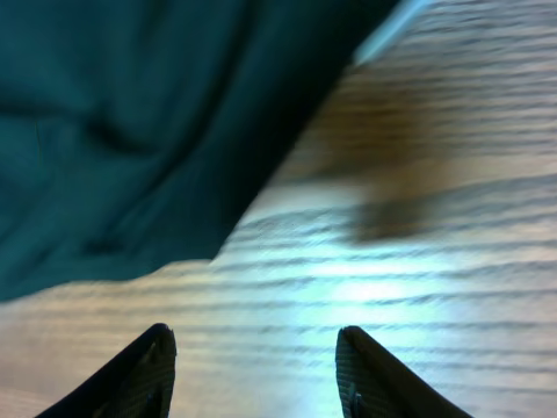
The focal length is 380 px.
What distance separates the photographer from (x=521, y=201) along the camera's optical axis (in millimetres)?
106

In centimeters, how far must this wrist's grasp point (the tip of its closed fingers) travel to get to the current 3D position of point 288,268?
3.7

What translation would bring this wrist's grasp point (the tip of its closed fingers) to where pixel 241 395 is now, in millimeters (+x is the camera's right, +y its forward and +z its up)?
(-9, 60, -42)

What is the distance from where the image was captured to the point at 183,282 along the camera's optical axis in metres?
0.138

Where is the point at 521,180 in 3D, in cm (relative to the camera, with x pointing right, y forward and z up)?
(6.4, 10.4, 0.8)

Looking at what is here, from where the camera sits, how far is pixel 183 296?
0.462 feet

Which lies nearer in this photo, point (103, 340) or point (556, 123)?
point (556, 123)

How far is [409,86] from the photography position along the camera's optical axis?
0.100 metres

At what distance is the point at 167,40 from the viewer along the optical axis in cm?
10.6

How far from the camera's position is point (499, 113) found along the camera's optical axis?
3.87 inches

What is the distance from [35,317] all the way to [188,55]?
13.7cm

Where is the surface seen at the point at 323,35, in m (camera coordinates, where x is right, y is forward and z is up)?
(0.012, 0.100, 0.046)

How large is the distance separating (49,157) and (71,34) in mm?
49

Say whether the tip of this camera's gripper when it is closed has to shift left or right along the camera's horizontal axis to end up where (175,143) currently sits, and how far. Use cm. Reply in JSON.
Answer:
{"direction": "left", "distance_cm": 2.6}

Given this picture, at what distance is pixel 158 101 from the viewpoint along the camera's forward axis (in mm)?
113

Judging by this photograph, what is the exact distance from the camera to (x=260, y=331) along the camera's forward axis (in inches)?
5.52

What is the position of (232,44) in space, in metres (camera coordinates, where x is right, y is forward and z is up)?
(-0.013, 0.104, 0.046)

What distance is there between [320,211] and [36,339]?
148 mm

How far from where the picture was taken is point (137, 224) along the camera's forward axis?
5.24 inches

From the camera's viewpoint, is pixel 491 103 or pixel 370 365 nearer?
pixel 370 365

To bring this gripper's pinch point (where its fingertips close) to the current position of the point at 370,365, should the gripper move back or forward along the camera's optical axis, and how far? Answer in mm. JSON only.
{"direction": "back", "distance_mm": 23}

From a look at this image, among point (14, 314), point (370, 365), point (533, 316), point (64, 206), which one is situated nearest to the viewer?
point (370, 365)

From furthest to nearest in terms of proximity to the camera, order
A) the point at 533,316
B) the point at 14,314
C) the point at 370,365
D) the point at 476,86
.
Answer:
the point at 14,314
the point at 533,316
the point at 476,86
the point at 370,365

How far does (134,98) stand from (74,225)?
59 millimetres

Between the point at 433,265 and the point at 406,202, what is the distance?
0.022 metres

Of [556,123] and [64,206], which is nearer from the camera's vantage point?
[556,123]

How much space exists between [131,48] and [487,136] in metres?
0.102
